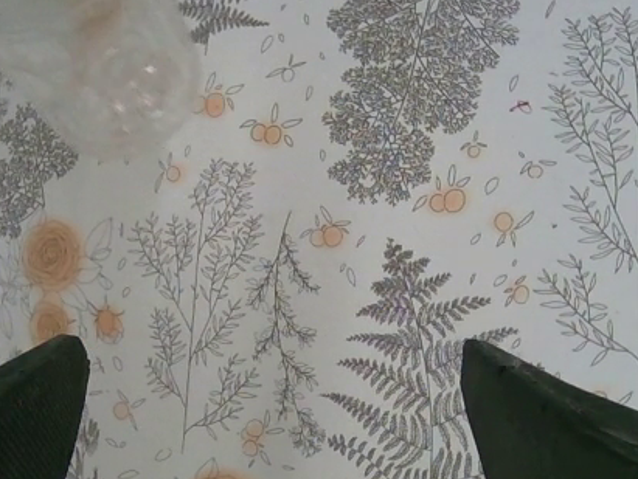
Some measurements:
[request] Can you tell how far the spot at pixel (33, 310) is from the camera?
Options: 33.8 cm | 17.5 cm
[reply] 33.8 cm
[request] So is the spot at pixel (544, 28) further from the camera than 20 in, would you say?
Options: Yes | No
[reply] No
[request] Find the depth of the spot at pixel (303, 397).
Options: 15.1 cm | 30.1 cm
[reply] 30.1 cm
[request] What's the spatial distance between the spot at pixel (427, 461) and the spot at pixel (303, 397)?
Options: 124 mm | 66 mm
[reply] 66 mm
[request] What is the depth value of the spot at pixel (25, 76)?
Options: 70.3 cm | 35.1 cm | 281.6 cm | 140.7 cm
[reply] 35.1 cm
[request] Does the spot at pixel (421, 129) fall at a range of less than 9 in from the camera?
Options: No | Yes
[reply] No
